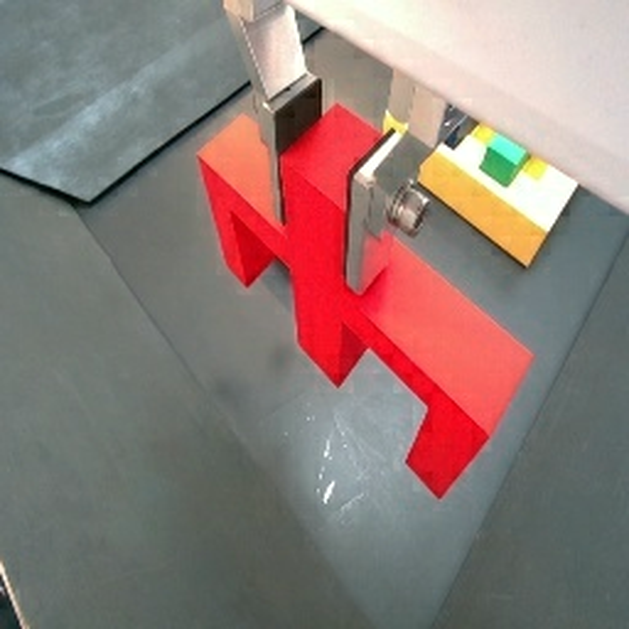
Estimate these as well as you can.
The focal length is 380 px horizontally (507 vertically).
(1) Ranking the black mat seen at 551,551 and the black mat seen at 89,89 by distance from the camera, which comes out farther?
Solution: the black mat seen at 89,89
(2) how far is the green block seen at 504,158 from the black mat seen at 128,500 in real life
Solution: 0.456m
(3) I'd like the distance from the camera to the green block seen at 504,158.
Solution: 0.436m
